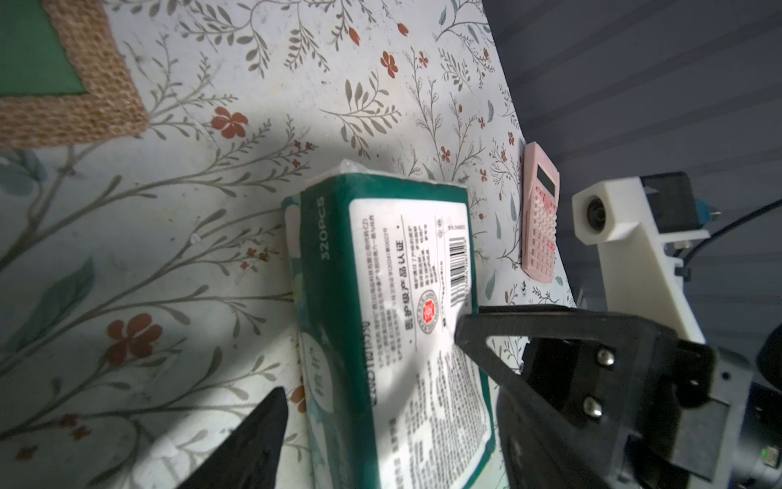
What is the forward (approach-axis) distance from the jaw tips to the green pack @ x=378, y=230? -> 2.9 centimetres
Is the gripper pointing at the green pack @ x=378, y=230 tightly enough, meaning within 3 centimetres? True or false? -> false
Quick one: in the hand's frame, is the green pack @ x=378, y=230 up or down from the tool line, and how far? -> up by 4.7 centimetres
